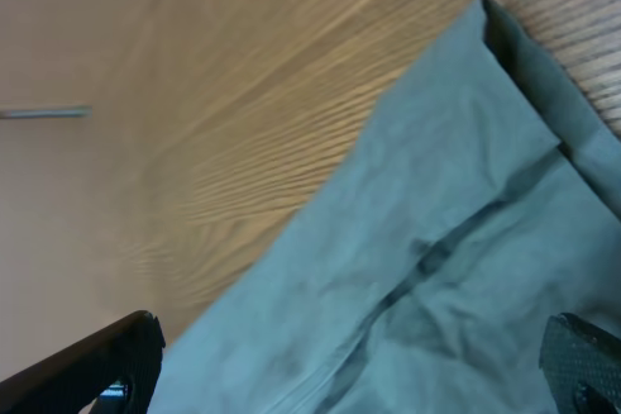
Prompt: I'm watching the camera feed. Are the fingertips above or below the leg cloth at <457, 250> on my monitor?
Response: below

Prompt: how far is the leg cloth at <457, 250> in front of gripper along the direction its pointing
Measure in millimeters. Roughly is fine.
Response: 57 mm

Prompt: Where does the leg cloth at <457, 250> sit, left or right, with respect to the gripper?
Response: right

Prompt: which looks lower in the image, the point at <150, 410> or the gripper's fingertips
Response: the point at <150, 410>

